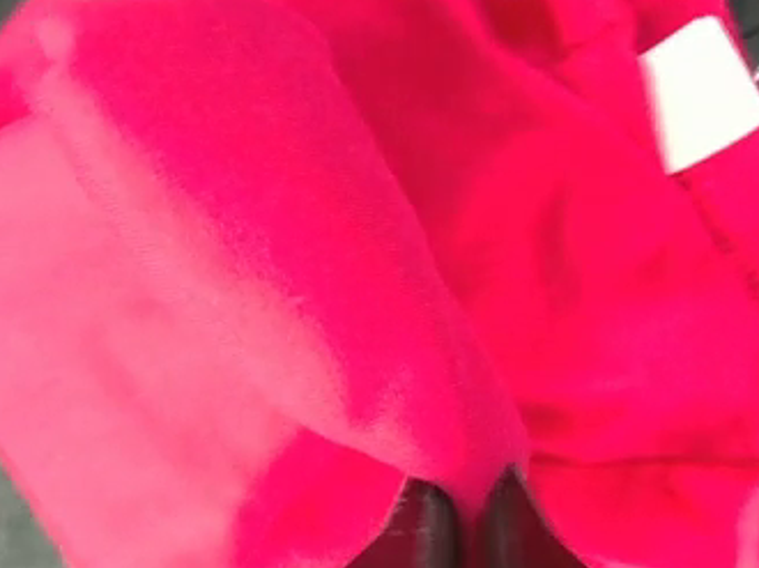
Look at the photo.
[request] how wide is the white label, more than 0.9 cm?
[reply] Yes.
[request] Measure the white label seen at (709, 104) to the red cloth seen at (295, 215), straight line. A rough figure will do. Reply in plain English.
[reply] Straight line: 11 cm.
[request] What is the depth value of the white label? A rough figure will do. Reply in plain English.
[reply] The camera is 20 cm from the white label.
